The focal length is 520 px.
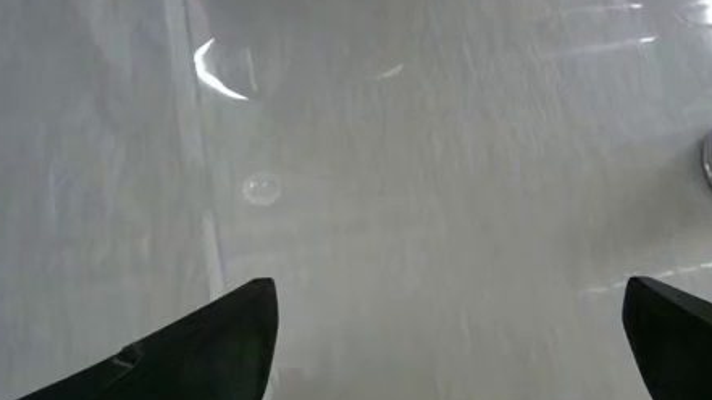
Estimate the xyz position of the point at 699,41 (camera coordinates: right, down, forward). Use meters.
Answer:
(0.204, -0.095, 0.294)

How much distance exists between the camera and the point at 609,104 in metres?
0.272

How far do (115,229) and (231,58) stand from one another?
0.319ft

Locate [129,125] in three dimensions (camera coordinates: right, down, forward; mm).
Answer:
(-100, -33, 249)

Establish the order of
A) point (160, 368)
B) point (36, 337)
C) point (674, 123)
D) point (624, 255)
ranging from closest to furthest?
point (160, 368)
point (36, 337)
point (624, 255)
point (674, 123)

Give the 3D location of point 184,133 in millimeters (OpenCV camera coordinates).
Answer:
(-76, -30, 249)

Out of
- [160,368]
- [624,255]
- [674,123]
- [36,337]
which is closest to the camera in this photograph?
[160,368]

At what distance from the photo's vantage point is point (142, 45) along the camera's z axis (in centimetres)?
26.5

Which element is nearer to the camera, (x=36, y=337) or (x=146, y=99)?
(x=36, y=337)

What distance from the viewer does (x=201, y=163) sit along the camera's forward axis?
244 millimetres

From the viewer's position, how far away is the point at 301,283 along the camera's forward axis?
0.742 ft

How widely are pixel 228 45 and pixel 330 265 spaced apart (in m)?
0.122

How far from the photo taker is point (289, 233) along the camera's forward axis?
23.4cm

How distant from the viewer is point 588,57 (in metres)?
0.283

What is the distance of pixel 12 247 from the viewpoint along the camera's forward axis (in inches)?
8.85

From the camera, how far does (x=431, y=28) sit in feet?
0.926

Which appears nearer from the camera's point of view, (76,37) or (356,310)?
(356,310)

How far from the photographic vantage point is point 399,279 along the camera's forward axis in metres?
0.229

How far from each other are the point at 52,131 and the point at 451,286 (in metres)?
0.187

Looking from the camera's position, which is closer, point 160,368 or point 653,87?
point 160,368

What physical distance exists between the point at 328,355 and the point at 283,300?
2.9 cm

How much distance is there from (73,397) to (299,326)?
0.159 meters
